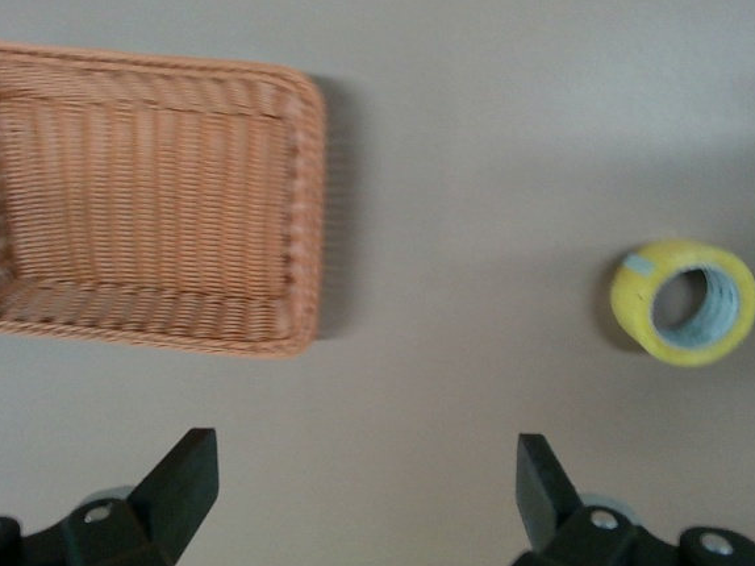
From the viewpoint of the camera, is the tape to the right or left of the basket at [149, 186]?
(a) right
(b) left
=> a
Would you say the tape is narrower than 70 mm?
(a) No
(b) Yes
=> a
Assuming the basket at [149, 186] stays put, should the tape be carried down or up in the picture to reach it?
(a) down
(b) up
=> b
